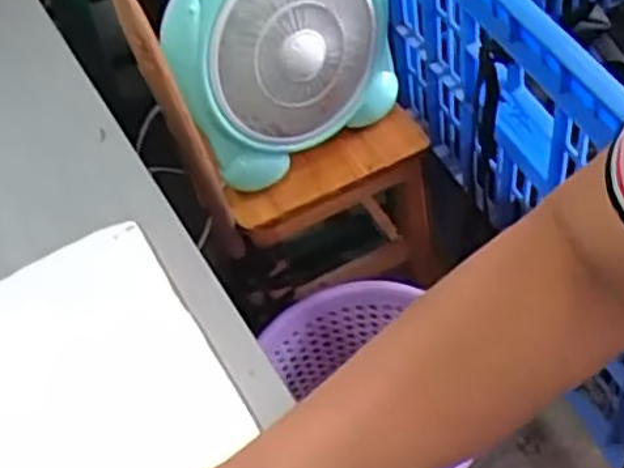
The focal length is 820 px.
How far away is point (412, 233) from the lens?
1.011 metres

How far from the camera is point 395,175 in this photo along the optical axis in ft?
2.944

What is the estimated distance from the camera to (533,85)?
80.1 centimetres

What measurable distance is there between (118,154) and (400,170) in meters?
0.451

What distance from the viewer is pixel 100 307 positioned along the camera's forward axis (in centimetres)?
41.2

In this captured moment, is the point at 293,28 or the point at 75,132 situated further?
the point at 293,28

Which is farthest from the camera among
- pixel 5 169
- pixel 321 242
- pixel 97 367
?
pixel 321 242

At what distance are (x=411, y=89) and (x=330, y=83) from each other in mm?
289

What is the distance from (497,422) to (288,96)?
52.3 cm

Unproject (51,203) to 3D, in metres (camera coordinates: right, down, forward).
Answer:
(-0.144, -0.016, 0.474)

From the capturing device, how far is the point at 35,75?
1.775 ft

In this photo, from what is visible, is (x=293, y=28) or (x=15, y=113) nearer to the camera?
(x=15, y=113)

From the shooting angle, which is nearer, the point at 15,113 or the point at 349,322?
the point at 15,113

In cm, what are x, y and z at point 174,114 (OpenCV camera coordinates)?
(-11.8, -10.2, 73.6)

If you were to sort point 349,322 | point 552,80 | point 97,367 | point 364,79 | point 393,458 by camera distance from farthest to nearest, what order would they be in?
point 349,322, point 364,79, point 552,80, point 97,367, point 393,458

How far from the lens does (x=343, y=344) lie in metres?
1.027

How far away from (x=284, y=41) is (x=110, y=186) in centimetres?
36.7

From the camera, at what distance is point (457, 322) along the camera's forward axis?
1.127 feet

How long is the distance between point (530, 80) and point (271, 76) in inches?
9.86

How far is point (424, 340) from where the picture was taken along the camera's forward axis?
33.9 cm

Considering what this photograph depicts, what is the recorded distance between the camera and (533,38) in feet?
2.476

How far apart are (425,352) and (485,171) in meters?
0.692

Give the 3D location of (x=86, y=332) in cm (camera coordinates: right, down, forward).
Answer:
(-10.8, 4.8, 40.3)
